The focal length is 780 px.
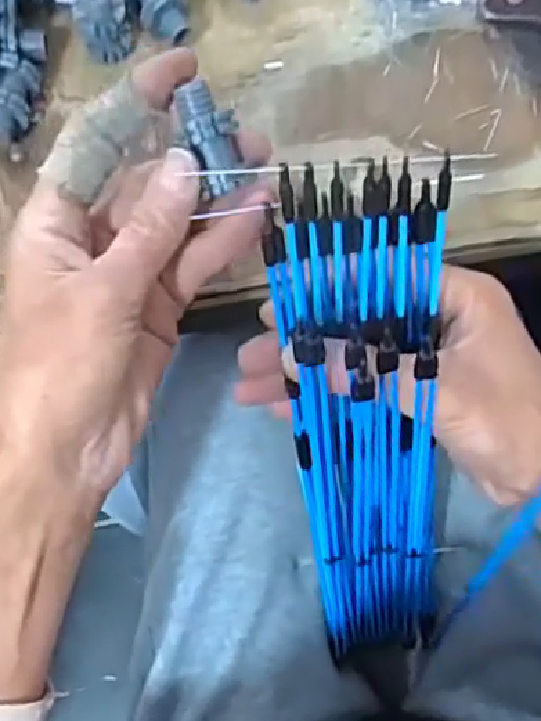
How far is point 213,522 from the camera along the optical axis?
16.27 inches

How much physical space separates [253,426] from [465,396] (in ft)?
0.502

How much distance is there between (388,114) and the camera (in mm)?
401

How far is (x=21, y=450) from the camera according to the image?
0.268 m

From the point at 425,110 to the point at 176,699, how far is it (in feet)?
1.091

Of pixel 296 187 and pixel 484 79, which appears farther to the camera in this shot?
pixel 484 79

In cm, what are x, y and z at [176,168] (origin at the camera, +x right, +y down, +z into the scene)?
(-3.3, -6.5, 28.5)

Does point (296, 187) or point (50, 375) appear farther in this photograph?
point (296, 187)

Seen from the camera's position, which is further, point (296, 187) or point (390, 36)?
point (390, 36)

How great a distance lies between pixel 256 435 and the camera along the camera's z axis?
0.414 meters

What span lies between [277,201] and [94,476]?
121 mm

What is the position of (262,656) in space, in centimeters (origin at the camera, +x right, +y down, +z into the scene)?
(-0.5, 16.0, 40.6)

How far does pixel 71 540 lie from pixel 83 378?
0.227 ft

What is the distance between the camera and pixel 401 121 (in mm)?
401

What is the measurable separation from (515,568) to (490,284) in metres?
0.181

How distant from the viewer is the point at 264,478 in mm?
411

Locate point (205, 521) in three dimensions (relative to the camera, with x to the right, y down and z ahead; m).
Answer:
(-0.035, 0.087, 0.414)

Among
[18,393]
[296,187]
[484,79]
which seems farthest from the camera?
[484,79]

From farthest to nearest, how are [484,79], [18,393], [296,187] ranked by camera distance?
[484,79] → [296,187] → [18,393]

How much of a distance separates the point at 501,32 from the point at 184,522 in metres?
0.296

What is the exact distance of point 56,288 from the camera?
27.9 cm

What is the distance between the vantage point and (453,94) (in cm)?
40.3

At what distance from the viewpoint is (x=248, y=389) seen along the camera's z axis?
318mm
